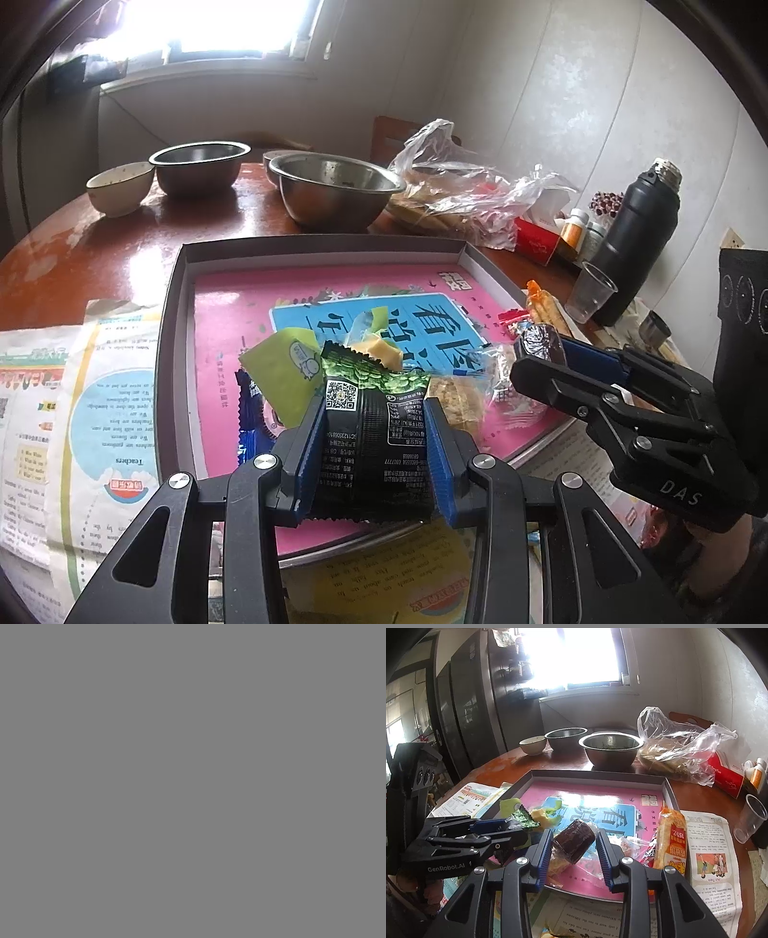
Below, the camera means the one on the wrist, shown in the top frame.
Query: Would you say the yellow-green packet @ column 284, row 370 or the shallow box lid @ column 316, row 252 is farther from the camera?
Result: The shallow box lid
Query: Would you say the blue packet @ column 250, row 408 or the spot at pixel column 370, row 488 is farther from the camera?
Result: The blue packet @ column 250, row 408
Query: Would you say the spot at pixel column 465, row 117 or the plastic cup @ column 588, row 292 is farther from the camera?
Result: The spot at pixel column 465, row 117
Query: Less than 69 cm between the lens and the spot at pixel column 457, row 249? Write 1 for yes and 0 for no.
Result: 1
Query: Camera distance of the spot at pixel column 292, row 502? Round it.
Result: 7 cm
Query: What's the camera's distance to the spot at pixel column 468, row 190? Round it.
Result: 34 cm
